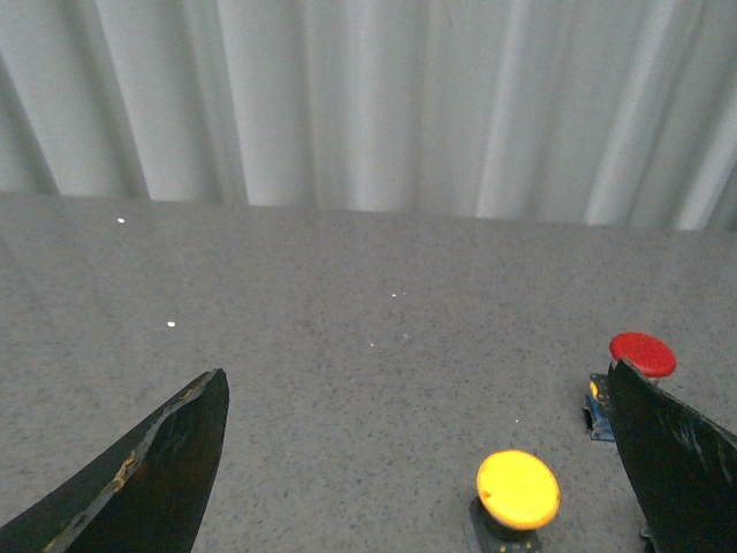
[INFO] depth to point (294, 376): 0.366m.
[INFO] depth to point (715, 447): 0.073m.
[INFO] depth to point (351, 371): 0.369m.
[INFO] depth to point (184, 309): 0.437m.
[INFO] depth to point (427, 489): 0.287m.
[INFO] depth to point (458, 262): 0.503m.
